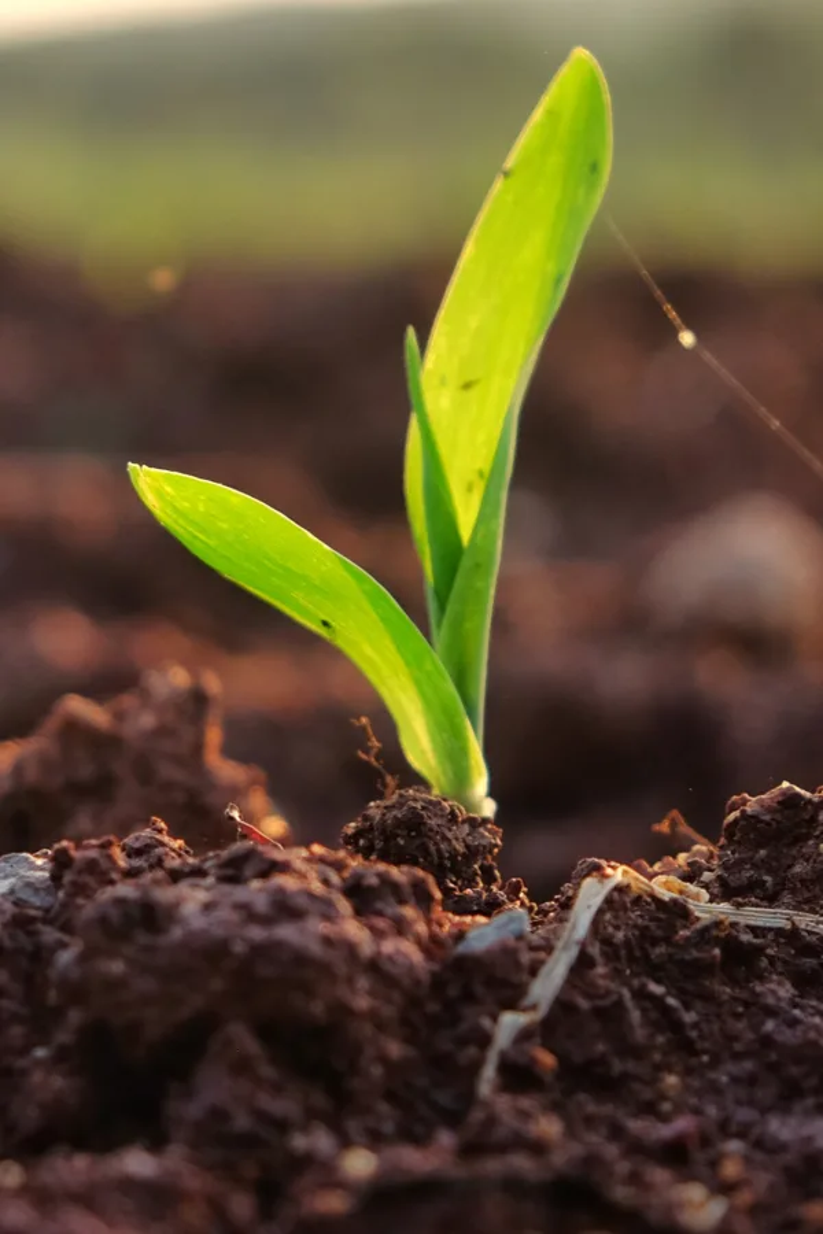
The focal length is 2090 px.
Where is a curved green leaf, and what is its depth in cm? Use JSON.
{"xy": [329, 614], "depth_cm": 19.7}
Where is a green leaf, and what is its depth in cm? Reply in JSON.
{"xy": [504, 351], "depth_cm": 20.8}
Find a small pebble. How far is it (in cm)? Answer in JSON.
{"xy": [494, 931], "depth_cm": 15.7}
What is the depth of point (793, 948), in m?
0.173
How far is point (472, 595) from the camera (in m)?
0.207
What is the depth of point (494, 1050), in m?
0.149
